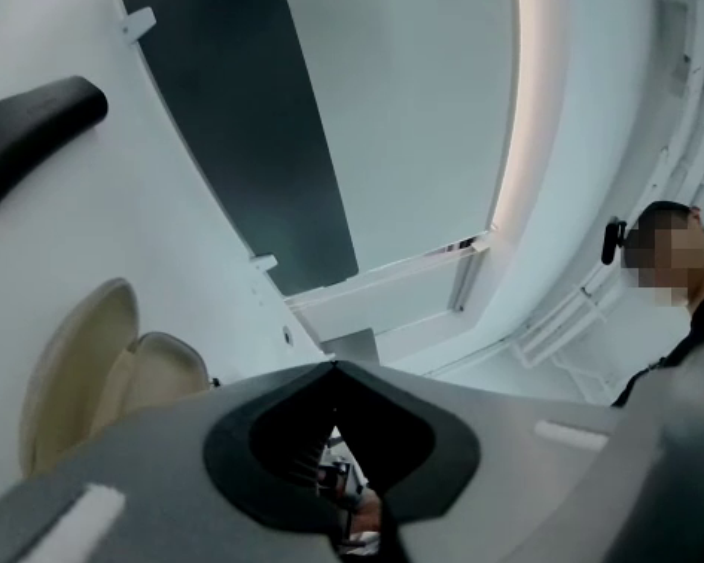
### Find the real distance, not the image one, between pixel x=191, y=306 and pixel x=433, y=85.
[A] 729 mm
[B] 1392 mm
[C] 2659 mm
[A]

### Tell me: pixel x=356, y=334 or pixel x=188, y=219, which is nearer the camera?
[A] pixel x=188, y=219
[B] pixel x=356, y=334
[A]

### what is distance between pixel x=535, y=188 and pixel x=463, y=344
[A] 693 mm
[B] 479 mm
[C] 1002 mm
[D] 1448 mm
[D]

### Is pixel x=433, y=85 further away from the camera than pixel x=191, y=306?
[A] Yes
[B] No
[A]

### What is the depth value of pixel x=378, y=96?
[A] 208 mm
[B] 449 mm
[B]

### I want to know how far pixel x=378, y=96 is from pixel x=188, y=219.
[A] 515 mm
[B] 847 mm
[A]

